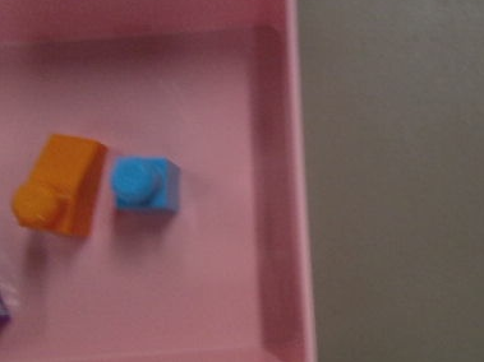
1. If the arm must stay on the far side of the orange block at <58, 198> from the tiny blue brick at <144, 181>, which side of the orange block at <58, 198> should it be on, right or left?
left
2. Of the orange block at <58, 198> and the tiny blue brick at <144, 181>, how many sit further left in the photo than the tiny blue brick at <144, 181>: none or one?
one
